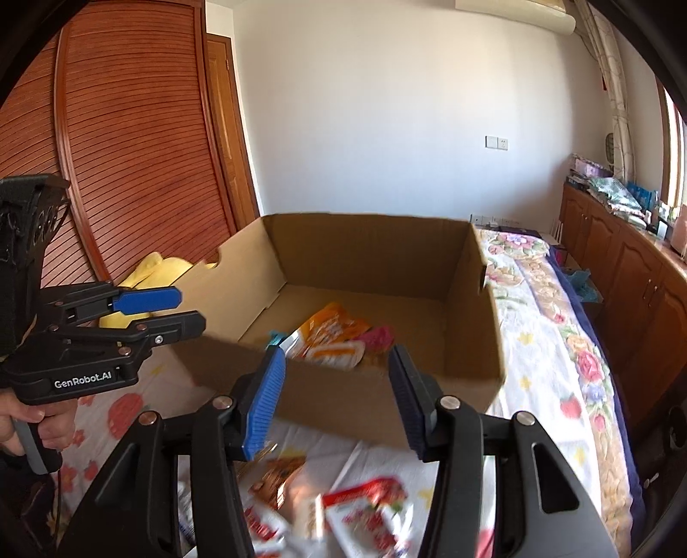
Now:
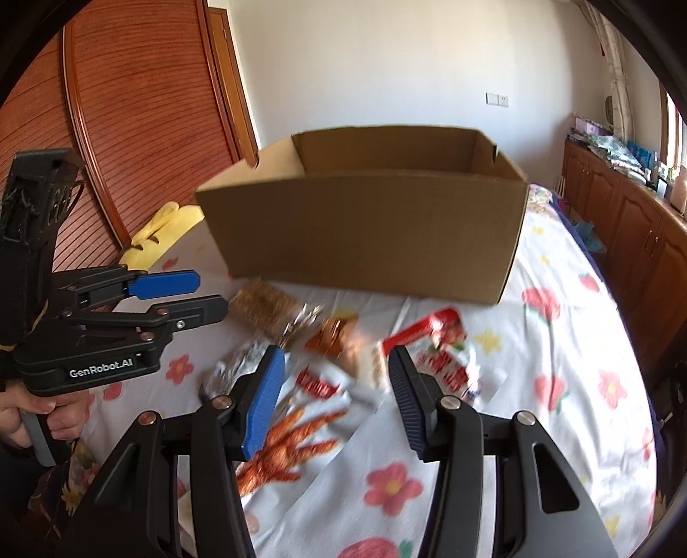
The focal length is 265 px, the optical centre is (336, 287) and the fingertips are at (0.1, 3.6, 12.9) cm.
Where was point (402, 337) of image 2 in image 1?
[341, 494]
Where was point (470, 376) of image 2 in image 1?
[399, 538]
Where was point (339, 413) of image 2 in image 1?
[274, 555]
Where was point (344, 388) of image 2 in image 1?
[281, 534]
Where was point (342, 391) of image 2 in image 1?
[279, 537]
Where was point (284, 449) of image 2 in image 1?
out of view
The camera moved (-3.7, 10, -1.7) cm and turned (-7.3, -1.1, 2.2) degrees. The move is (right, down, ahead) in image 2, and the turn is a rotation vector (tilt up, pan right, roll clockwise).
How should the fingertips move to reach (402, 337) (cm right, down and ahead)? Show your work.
In image 1: (341, 494)
Lens distortion: too large to triangulate
Depth ≈ 19.1 cm
Right of the camera ≈ 4.9 cm
Down from the camera ≈ 3.7 cm
Offset = (right, down, depth) - fingertips = (4.9, 3.7, 19.1) - (0.1, 3.6, 12.9) = (4.8, 0.1, 6.2) cm
Between the fingers? no
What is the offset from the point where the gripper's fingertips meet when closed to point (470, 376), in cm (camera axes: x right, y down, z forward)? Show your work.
In image 1: (399, 538)
Lens distortion: too large to triangulate
Depth ≈ 15.5 cm
Right of the camera ≈ 9.0 cm
Down from the camera ≈ 6.0 cm
Offset = (right, down, depth) - fingertips = (9.0, 6.0, 15.5) - (0.1, 3.6, 12.9) = (8.9, 2.4, 2.6) cm
Between the fingers? no
